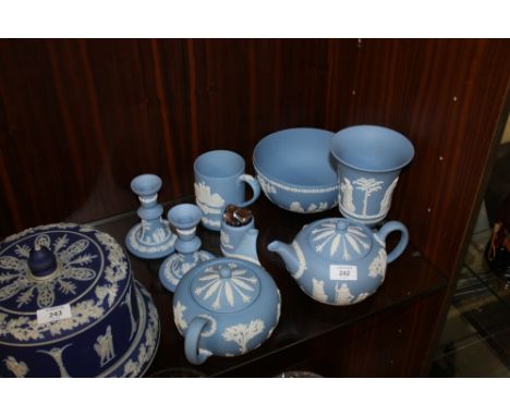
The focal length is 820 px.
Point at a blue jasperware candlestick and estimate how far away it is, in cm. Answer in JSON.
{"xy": [183, 245], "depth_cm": 113.0}
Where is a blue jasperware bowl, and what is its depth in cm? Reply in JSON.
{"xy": [298, 169], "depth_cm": 126.5}
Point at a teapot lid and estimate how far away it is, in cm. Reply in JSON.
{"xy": [225, 284], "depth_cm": 101.5}
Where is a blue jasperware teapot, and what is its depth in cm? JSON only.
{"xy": [340, 258], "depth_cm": 105.5}
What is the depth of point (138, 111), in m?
1.168
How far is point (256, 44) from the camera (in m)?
1.187
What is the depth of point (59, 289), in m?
0.972
